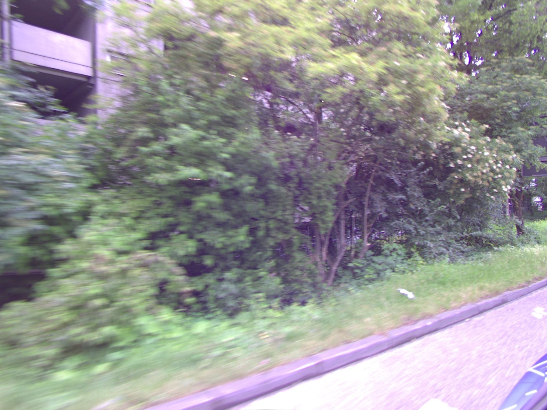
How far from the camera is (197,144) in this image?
16.8ft

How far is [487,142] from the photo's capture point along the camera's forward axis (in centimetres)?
915

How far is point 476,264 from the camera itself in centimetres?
727

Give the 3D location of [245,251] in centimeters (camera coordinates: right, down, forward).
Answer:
(-56, 89, 675)

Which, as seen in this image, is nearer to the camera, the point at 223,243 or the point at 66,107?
the point at 223,243

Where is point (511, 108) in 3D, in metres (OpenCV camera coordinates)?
(6.47, -2.52, 9.33)

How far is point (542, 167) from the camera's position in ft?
43.2

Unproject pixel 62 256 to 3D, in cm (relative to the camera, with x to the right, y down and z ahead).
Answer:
(-237, 55, 377)

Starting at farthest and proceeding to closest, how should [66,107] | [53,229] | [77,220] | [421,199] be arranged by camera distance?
[421,199] → [66,107] → [77,220] → [53,229]

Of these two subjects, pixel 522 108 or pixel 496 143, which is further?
pixel 522 108

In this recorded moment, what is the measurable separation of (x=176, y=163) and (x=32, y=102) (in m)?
4.31

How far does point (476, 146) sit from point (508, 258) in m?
2.65

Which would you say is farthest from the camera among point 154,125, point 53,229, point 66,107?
point 66,107

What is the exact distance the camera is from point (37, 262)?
441 cm

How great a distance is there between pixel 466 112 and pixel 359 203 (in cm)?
379

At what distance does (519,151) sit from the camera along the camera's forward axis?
9.32 metres

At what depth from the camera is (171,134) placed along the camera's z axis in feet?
15.4

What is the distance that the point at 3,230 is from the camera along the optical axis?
3481 millimetres

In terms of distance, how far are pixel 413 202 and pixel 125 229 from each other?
6880 mm

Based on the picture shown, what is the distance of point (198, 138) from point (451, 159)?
7.15m

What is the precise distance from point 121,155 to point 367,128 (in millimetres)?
6609

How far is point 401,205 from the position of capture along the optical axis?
31.8 feet

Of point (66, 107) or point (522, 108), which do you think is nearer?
point (66, 107)
